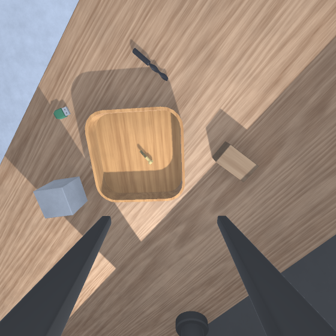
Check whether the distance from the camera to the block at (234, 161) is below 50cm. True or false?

true

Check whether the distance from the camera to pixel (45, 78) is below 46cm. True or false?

true

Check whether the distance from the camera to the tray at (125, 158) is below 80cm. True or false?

true

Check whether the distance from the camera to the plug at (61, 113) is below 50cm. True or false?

true

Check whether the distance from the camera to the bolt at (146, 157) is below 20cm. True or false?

false

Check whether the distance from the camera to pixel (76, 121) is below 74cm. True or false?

true

